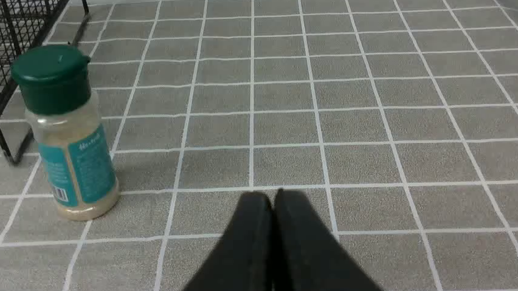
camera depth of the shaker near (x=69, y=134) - 29.9 cm.
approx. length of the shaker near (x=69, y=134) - 10.8 cm.
